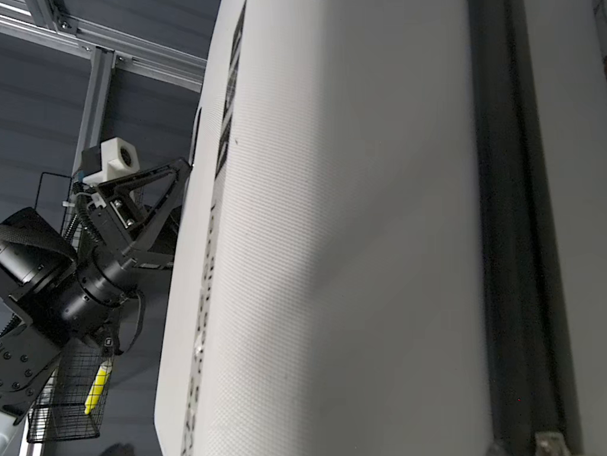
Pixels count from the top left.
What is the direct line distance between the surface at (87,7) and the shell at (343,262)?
About 75.2 cm apart.
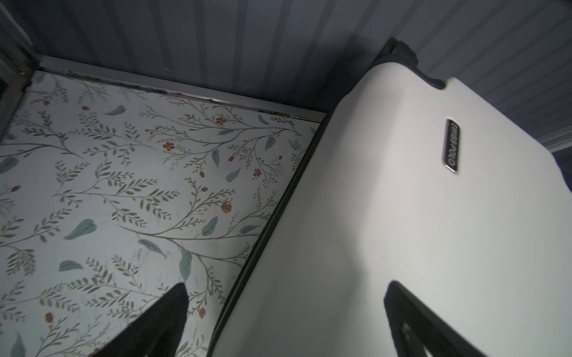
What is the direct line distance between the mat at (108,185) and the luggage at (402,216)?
About 35.0 cm apart.
